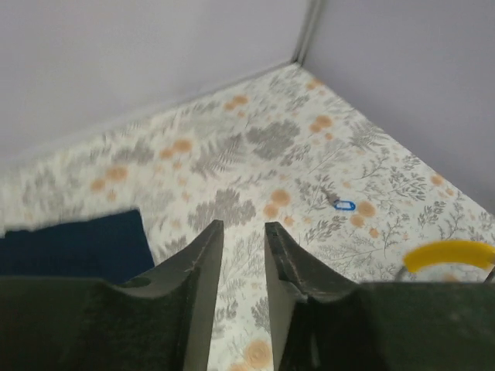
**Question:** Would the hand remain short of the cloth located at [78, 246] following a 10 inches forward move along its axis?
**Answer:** No

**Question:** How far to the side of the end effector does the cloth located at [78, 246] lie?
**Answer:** Left by 10.2 inches

